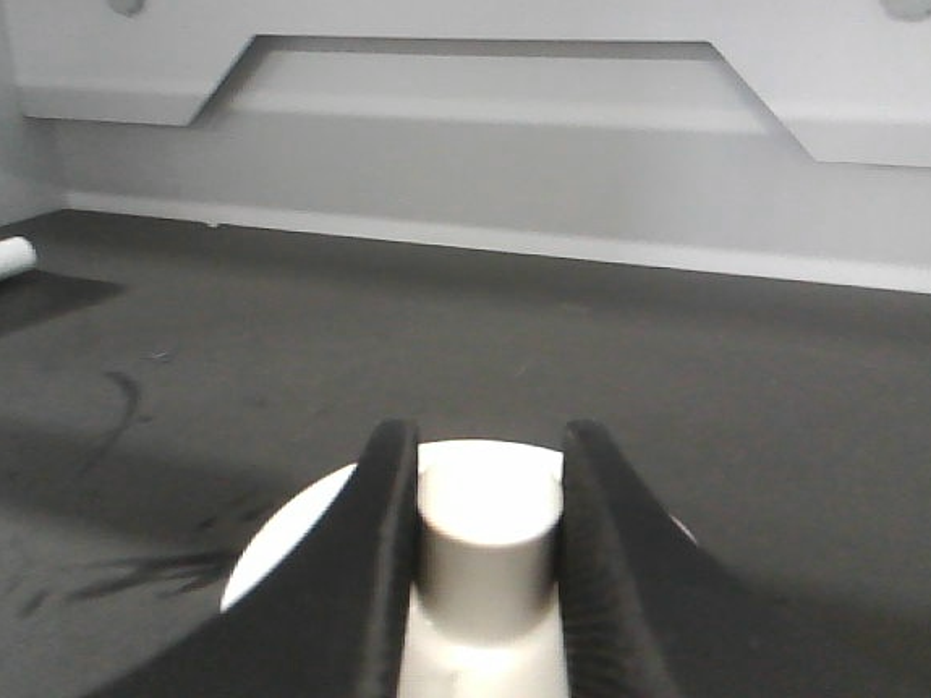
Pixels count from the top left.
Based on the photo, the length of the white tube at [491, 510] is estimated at 2.6 centimetres.
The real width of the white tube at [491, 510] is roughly 1.7 centimetres.
